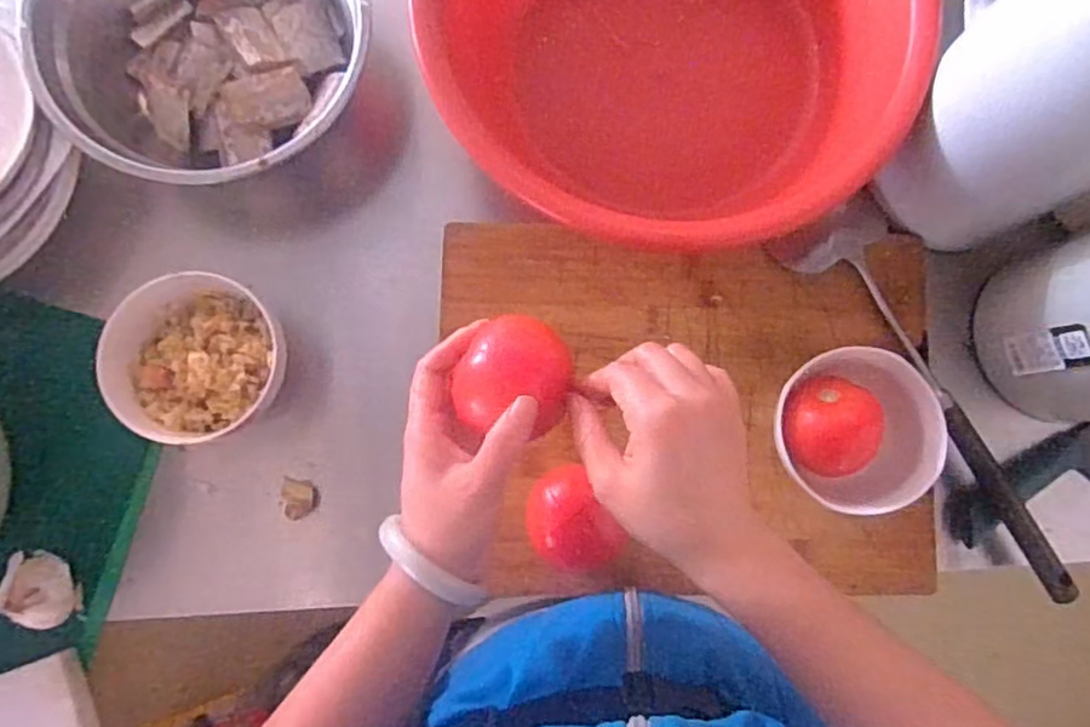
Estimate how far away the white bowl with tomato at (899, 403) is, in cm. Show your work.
Endpoints: (774, 434), (948, 434)
Actual span ≈ 12.5 cm
Span in pixels = 948 - 774 = 174 px
Focal length ≈ 700 px
Depth = focal length · actual span / span in pixels = 700 · 12.5 / 174 = 50.3 cm
